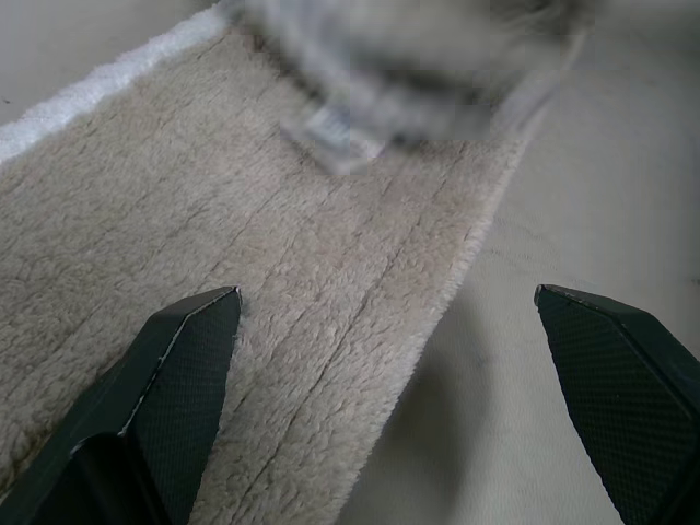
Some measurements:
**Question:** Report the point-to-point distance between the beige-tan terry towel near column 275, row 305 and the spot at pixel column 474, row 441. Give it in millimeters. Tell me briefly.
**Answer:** About 57 millimeters, straight-line.

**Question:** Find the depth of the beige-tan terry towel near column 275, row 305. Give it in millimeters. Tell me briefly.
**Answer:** The camera is 101 millimeters from the beige-tan terry towel near column 275, row 305.

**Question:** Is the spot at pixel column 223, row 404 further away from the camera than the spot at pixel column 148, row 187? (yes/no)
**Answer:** no

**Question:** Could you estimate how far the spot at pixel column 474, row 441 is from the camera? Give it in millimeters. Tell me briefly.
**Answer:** 101 millimeters from the camera.

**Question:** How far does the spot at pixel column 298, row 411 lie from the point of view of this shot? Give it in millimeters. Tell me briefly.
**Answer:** Close to 91 millimeters.

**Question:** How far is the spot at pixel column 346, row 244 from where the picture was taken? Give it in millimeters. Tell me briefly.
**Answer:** It's about 113 millimeters away.

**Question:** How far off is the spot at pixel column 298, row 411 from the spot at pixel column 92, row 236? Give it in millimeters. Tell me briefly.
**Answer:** Around 62 millimeters.

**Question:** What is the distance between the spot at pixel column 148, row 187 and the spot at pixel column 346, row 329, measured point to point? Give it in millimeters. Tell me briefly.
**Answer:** Around 62 millimeters.

